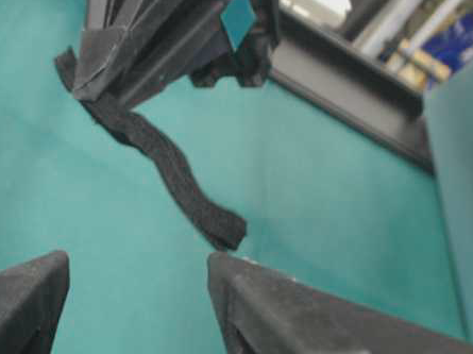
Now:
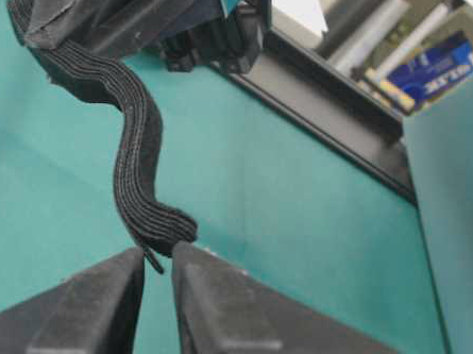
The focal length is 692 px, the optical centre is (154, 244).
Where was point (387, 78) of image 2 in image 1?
[421, 48]
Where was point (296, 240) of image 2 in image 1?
[315, 217]
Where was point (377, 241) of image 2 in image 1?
[396, 215]
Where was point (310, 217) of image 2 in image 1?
[329, 195]
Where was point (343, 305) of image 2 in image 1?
[360, 276]
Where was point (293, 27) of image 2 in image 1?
[317, 9]
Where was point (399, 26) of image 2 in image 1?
out of view
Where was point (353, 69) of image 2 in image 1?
[386, 42]
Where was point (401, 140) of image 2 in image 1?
[422, 116]
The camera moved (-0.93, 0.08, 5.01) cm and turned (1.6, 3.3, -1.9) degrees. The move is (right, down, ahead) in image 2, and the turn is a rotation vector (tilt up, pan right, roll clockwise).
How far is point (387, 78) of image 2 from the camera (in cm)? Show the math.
In image 1: (421, 48)
Lens distortion: small
Corrected for the turn = (421, 48) rotated by (-1.6, -3.3, 1.9) degrees = (380, 80)
Shift in x = 380 − 387 = -7 px, too small to triangulate
Depth by eye ≈ 289.9 cm
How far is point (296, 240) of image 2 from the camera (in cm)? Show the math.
In image 1: (315, 217)
Lens distortion: small
Corrected for the turn = (315, 217) rotated by (-1.6, -3.3, 1.9) degrees = (274, 241)
Shift in x = 274 − 296 = -22 px
Pixels from centre = 274 − 154 = 120 px
Depth = (focal length × move right − pixels from centre × move ahead) / shift = (692 × (-0.93) − 120 × 5.01) / (-22) = (-643.56 − 601.2) / (-22) = -1244.76 / (-22) = 56.6 cm
